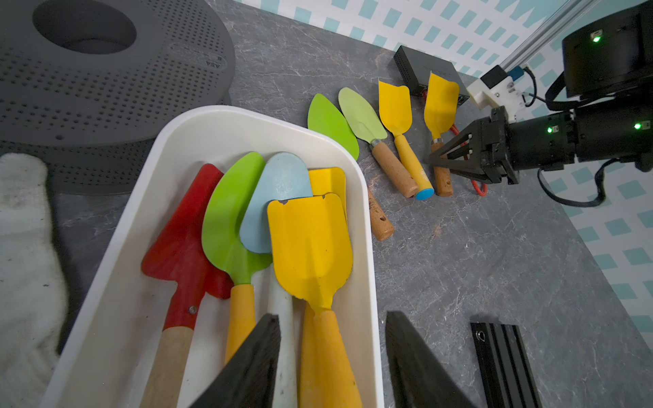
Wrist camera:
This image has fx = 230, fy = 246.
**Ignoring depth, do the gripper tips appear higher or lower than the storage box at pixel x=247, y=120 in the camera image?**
lower

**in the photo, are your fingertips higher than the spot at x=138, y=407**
yes

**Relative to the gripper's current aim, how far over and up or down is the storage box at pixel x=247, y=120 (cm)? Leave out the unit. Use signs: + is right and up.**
-6.8, +5.6

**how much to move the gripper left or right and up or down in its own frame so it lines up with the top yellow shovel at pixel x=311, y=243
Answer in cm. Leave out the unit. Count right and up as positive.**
-1.6, -3.3

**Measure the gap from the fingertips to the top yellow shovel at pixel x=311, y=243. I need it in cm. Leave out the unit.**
10.2

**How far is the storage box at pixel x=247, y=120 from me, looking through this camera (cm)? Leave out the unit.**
18.8

